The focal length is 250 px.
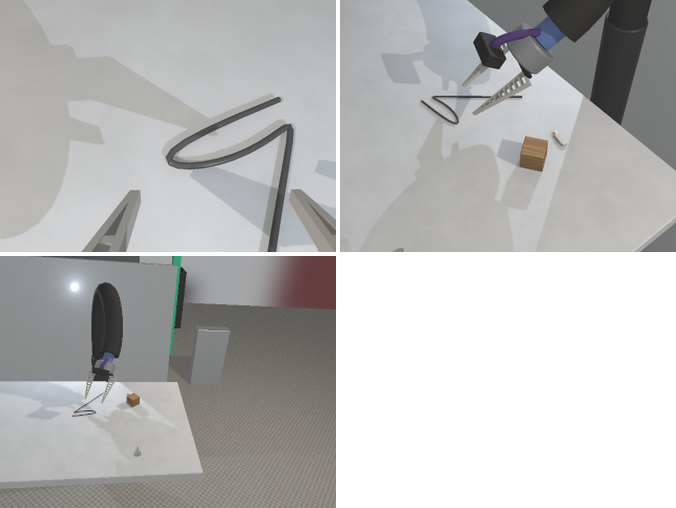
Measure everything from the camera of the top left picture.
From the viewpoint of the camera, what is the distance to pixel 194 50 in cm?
19.2

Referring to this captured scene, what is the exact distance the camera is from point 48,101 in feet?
0.548

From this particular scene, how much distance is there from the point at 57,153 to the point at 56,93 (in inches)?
1.76

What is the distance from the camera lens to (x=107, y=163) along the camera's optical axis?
14.4 centimetres

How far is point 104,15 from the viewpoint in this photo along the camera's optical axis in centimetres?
21.3

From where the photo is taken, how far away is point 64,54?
18.9 cm

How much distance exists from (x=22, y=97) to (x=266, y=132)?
158 millimetres

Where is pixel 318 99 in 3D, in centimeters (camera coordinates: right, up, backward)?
(10.7, 1.9, -16.6)

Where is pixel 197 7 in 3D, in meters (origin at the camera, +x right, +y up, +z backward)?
(0.027, 0.106, -0.221)

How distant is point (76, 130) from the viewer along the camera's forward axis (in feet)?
0.510

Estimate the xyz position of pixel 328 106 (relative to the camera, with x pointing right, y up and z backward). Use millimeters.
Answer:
(112, 13, -163)

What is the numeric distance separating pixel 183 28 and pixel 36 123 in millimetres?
131

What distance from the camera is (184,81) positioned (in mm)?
176

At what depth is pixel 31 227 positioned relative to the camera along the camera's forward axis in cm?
12.7

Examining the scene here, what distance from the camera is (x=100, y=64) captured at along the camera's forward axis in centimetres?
18.4

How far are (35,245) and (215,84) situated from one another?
0.138 m
